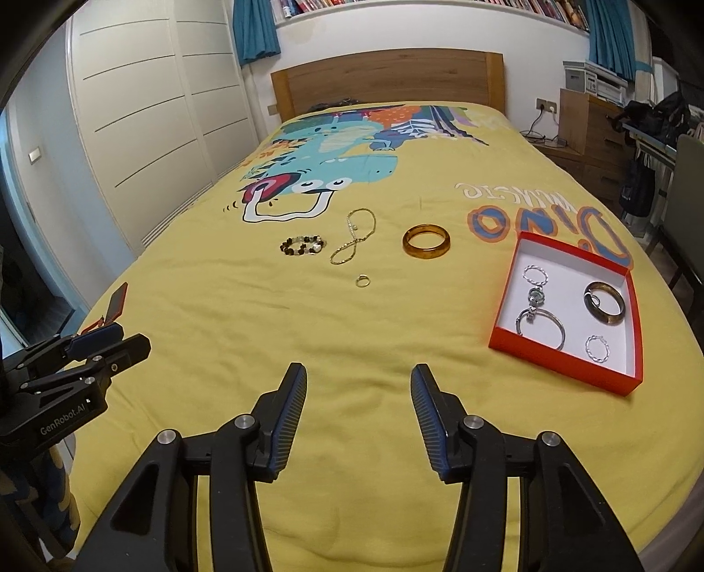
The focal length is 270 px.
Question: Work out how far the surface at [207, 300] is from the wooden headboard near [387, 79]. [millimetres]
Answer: About 1731 millimetres apart.

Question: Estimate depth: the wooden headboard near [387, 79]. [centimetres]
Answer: 130.8 centimetres or so.

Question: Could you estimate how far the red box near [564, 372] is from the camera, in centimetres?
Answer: 22.5 centimetres.

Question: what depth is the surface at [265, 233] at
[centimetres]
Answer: It's 52.3 centimetres away.

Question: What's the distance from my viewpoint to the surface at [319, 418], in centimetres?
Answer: 24.9 centimetres.

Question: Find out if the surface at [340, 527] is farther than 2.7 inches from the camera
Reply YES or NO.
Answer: YES

